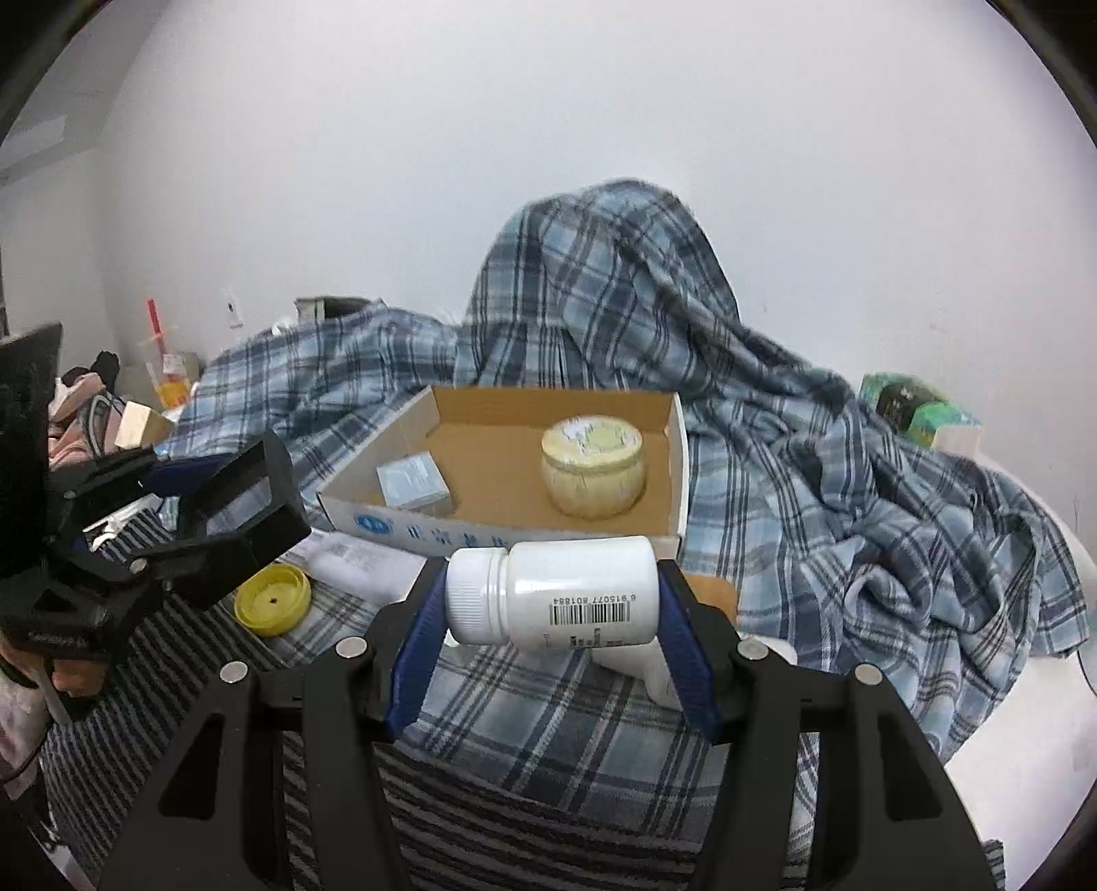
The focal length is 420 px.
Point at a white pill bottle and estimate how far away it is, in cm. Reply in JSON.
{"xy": [592, 592], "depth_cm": 10.4}
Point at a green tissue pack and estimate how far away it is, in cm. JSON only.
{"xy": [897, 394], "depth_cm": 31.6}
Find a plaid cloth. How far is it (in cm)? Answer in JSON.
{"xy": [858, 545], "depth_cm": 18.4}
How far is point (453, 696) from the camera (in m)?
0.175
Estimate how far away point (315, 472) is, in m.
0.342
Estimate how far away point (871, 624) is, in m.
0.161
